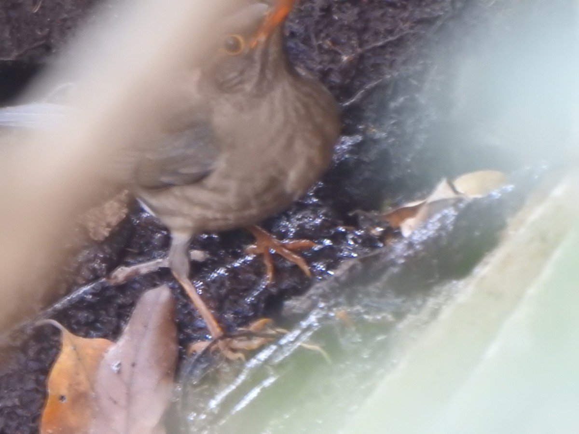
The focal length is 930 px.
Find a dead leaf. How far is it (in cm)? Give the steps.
Pixel: (444, 199)
Edges: (390, 224), (501, 172)
Apparent size = √((501 - 390)² + (224 - 172)²) = 123 px
Real size ≈ 5.3 cm
Distance from the camera = focal length × real size / apparent size = 930 × 5.3 / 123 = 40.1 cm
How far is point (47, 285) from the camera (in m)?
0.459
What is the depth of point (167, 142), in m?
0.409
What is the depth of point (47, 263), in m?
0.456
